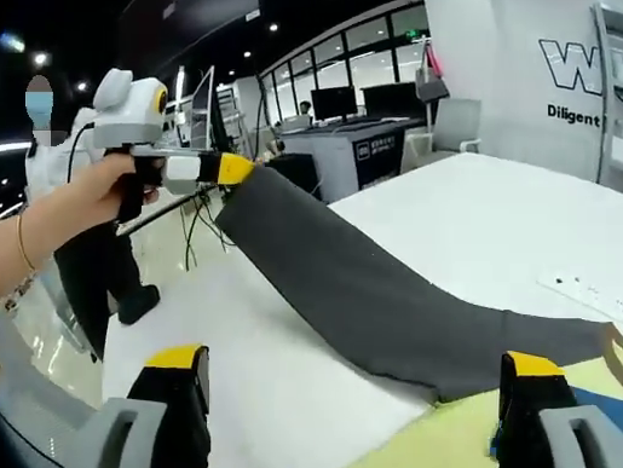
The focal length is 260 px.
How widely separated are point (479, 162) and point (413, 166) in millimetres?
1427

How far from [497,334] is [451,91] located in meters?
2.457

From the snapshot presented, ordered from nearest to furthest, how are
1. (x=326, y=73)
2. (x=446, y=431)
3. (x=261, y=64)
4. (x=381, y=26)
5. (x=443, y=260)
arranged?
(x=446, y=431), (x=443, y=260), (x=381, y=26), (x=326, y=73), (x=261, y=64)

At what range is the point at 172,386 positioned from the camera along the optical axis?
6.9 centimetres

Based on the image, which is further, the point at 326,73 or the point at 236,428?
the point at 326,73

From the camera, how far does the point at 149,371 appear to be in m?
0.074

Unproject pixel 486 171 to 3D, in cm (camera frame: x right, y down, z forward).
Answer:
(50.2, -18.9, 59.8)

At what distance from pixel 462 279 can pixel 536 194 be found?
396 mm

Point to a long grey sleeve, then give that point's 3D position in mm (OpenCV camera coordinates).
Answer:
(359, 286), at (43, 47, 226)

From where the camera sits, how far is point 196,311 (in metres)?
0.345

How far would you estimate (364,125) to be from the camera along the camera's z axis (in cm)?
201.6

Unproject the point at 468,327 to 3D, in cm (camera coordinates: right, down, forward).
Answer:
(15.1, 9.3, 20.4)

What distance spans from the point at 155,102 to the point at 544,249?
0.525m

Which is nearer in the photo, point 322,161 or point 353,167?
point 353,167

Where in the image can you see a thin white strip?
[601, 298]

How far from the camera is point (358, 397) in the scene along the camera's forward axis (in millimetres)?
189

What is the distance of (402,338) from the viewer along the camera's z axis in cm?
21.2

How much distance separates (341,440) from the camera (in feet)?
0.507

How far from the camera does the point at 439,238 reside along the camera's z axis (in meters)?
0.369
